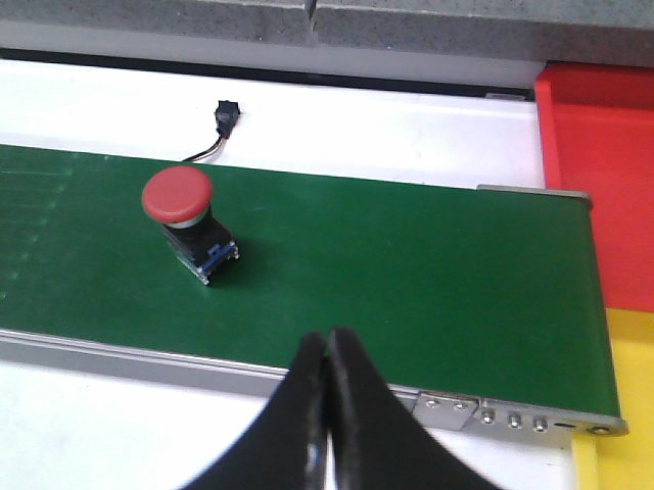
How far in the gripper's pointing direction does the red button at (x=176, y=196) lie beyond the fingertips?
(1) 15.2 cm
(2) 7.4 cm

1

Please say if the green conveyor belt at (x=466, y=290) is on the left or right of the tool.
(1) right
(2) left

1

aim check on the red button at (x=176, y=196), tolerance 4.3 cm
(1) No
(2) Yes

1

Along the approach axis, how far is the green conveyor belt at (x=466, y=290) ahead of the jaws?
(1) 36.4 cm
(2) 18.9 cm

2

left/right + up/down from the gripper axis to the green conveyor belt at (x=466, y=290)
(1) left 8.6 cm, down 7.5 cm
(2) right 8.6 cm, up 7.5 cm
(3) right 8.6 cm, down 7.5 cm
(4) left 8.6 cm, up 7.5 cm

3

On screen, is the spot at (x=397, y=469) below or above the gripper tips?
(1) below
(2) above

1

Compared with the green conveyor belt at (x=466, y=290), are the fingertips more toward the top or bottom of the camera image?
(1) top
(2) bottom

2

